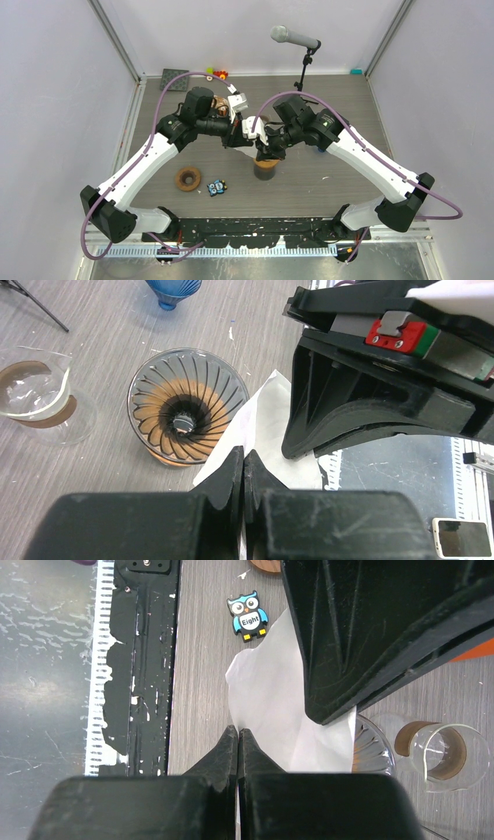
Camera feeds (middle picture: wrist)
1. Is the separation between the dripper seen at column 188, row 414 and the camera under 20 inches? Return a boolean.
true
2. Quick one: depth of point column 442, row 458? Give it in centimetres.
62 centimetres
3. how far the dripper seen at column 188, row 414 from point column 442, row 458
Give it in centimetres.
65 centimetres
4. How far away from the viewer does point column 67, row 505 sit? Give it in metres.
0.03 metres
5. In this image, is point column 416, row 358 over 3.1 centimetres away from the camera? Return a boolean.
true
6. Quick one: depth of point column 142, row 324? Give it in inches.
17 inches
